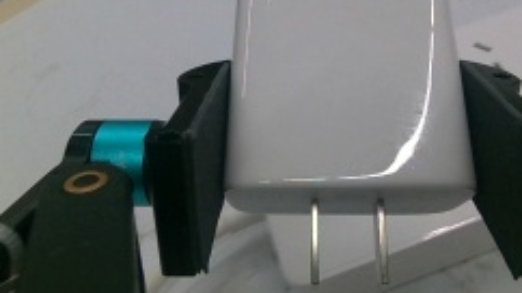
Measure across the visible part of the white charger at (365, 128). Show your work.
Real span ≈ 4.2 cm
Opposite edges: (229, 128), (466, 128)
Span in the image = 466 − 229 = 237 px
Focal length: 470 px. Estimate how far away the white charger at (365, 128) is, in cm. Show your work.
Depth = focal length × real span ÷ span in the image = 470 × 4.2 ÷ 237 = 8.3 cm
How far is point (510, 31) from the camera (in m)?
0.20
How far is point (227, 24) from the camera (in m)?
0.30
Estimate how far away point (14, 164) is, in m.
0.25
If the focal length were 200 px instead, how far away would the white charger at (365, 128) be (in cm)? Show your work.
Depth = focal length × real span ÷ span in the image = 200 × 4.2 ÷ 237 = 3.5 cm
